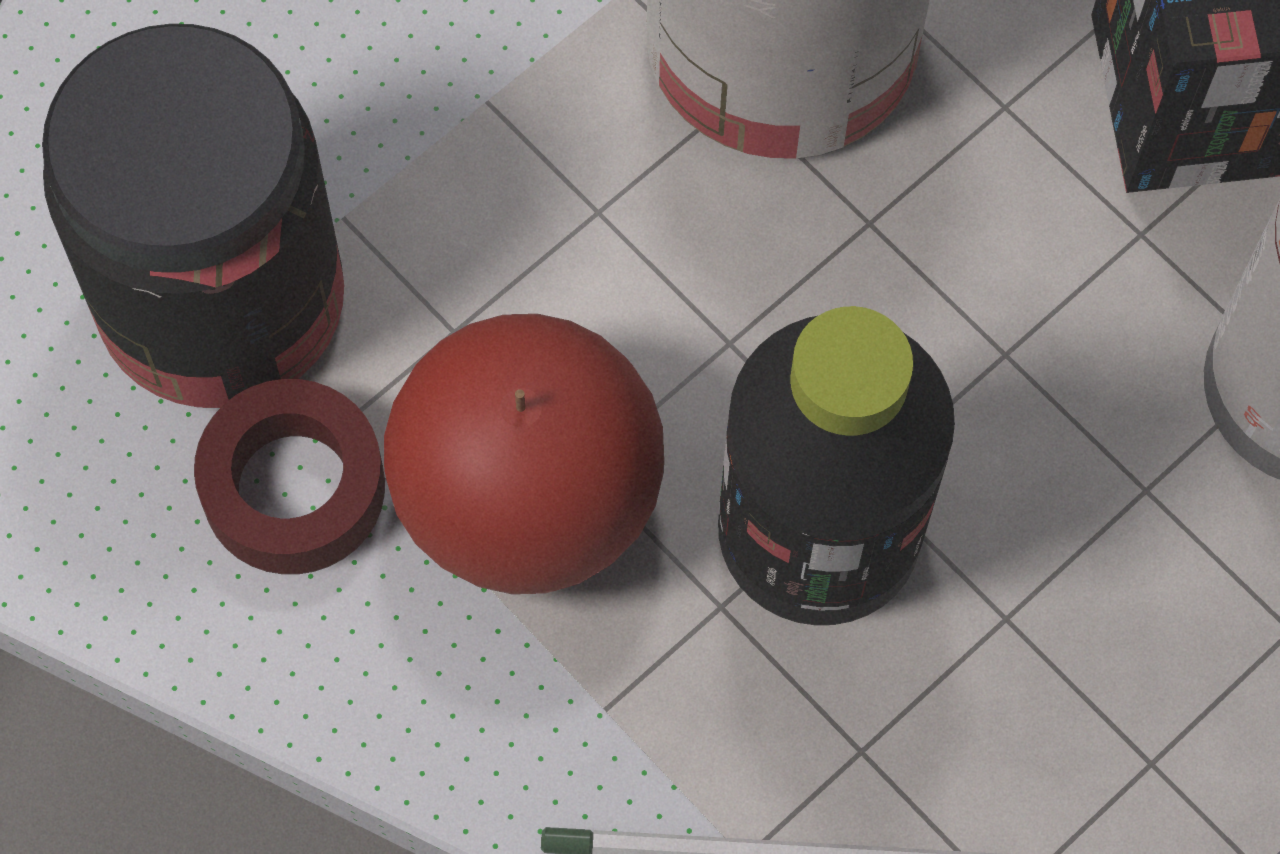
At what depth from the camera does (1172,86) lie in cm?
84.9

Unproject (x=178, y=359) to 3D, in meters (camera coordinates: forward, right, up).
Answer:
(0.846, -0.130, 0.019)

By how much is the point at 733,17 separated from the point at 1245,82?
0.147 m

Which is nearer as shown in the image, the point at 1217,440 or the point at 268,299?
the point at 268,299

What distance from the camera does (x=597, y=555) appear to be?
2.712 ft

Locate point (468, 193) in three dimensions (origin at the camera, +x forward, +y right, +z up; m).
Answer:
(0.913, -0.052, 0.071)

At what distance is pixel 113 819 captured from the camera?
5.510ft

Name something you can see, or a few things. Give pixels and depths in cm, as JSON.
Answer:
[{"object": "jar", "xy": [193, 212], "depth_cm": 78.8}, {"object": "bottle", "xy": [832, 465], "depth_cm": 77.0}]

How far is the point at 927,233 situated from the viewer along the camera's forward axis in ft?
2.983

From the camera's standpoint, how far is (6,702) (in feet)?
5.586

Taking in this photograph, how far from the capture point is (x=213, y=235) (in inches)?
30.94

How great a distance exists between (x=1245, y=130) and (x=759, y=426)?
0.650 ft

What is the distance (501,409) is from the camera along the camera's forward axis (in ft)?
2.659

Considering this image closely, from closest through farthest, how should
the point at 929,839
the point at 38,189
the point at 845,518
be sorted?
the point at 845,518 < the point at 929,839 < the point at 38,189

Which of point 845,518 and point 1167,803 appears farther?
point 1167,803

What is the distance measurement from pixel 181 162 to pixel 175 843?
0.942 metres

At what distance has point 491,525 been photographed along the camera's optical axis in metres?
0.812

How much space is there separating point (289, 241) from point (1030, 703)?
24.7cm
